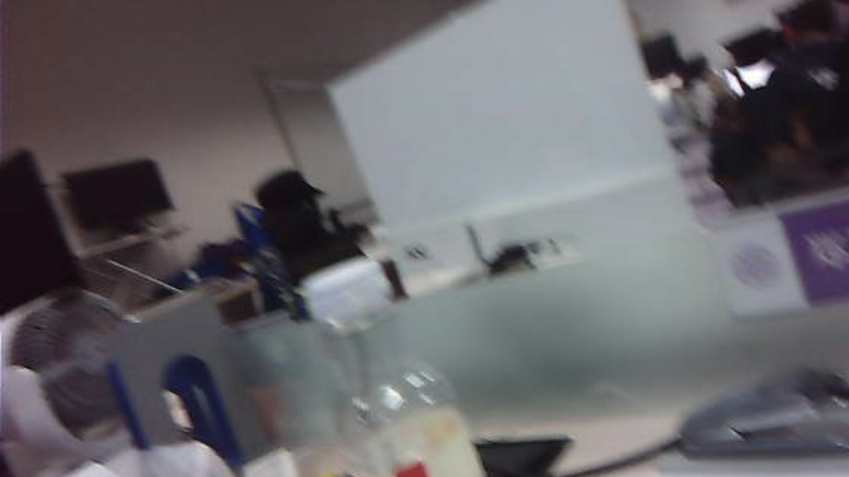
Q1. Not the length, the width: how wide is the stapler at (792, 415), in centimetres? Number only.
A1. 5.7

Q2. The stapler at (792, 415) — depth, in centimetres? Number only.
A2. 51.7

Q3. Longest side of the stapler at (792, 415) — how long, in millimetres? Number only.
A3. 119

